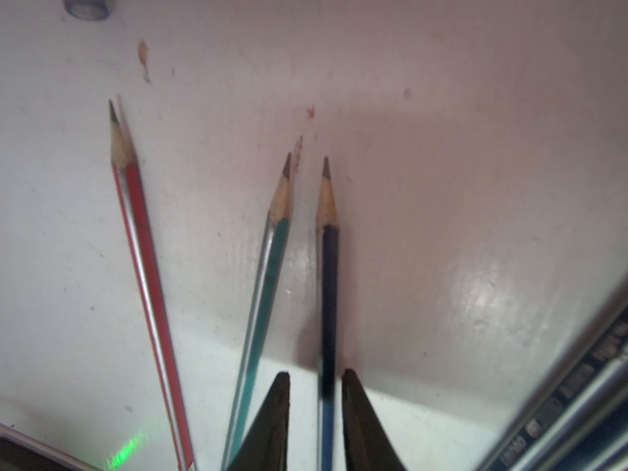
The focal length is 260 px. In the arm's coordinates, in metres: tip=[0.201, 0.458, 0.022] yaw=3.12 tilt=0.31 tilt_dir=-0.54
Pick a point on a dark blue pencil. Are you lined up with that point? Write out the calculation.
Dark blue pencil: pixel (329, 285)
Going straight down, the gripper lands at: (323, 374)
Gap right in the image ≈ 0.001 m
Gap up in the image ≈ 0.035 m
Image right, in the arm's axes = (cos(yaw), sin(yaw)) = (cos(3.12), sin(3.12)) = (-1.000, 0.022)
Image up, in the arm's axes = (-sin(yaw), cos(yaw)) = (-0.022, -1.000)
Move = gap right * image right + gap up * image up = 0.001 * (-1.000, 0.022) + 0.035 * (-0.022, -1.000) = (-0.002, -0.035) m
Target = tip + move = (0.201, 0.458) + (-0.002, -0.035) = (0.199, 0.423) m
Length of the move = sqrt((-0.002)^2 + (-0.035)^2) = 0.035 m
Lined up (within 0.02 m)? 0.035 >= 0.02, so no
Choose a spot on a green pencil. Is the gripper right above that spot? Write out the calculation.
Green pencil: pixel (268, 285)
Going straight down, the gripper lands at: (323, 374)
Gap right in the image ≈ -0.022 m
Gap up in the image ≈ 0.032 m
Image right, in the arm's axes = (cos(yaw), sin(yaw)) = (cos(3.12), sin(3.12)) = (-1.000, 0.022)
Image up, in the arm's axes = (-sin(yaw), cos(yaw)) = (-0.022, -1.000)
Move = gap right * image right + gap up * image up = -0.022 * (-1.000, 0.022) + 0.032 * (-0.022, -1.000) = (0.021, -0.032) m
Target = tip + move = (0.201, 0.458) + (0.021, -0.032) = (0.222, 0.426) m
Length of the move = sqrt(0.021^2 + (-0.032)^2) = 0.038 m
Lined up (within 0.02 m)? 0.038 >= 0.02, so no
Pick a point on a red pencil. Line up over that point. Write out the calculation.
Red pencil: pixel (145, 265)
Going straight down, the gripper lands at: (323, 374)
Gap right in the image ≈ -0.075 m
Gap up in the image ≈ 0.033 m
Image right, in the arm's axes = (cos(yaw), sin(yaw)) = (cos(3.12), sin(3.12)) = (-1.000, 0.022)
Image up, in the arm's axes = (-sin(yaw), cos(yaw)) = (-0.022, -1.000)
Move = gap right * image right + gap up * image up = -0.075 * (-1.000, 0.022) + 0.033 * (-0.022, -1.000) = (0.074, -0.035) m
Target = tip + move = (0.201, 0.458) + (0.074, -0.035) = (0.275, 0.423) m
Length of the move = sqrt(0.074^2 + (-0.035)^2) = 0.082 m
Lined up before moving (within 0.02 m)? 0.082 >= 0.02, so no
